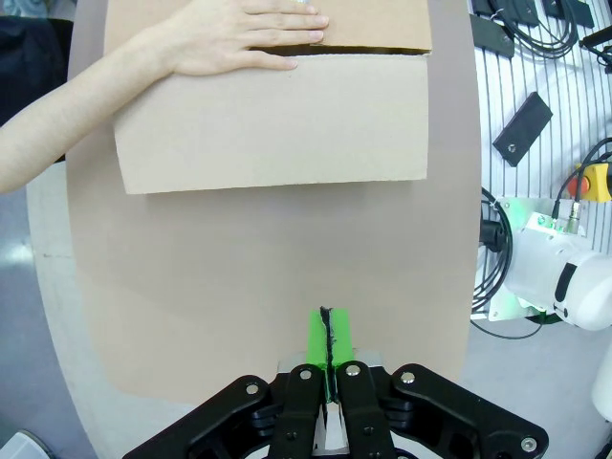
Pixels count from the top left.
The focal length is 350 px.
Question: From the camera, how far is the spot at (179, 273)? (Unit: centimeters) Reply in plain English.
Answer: Seen from the camera, the spot at (179, 273) lies at a depth of 45.3 centimetres.

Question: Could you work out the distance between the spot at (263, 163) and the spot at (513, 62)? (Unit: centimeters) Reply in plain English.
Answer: Measured point to point, the spot at (263, 163) and the spot at (513, 62) are 53.7 centimetres apart.

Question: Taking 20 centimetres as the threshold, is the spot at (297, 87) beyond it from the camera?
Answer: yes

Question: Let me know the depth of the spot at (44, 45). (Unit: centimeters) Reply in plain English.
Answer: The distance between the lens and the spot at (44, 45) is 41.2 centimetres.

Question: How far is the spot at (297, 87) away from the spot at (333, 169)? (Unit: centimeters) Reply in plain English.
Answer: The spot at (297, 87) and the spot at (333, 169) sit about 8.7 centimetres from each other.

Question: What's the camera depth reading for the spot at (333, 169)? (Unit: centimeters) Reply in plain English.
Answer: The camera is separated from the spot at (333, 169) by 32.3 centimetres.

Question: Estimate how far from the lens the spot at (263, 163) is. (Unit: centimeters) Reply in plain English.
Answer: Measured from the camera, the spot at (263, 163) is 32.5 centimetres away.

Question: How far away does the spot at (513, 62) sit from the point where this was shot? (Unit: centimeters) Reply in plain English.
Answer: Seen from the camera, the spot at (513, 62) lies at a depth of 51.1 centimetres.

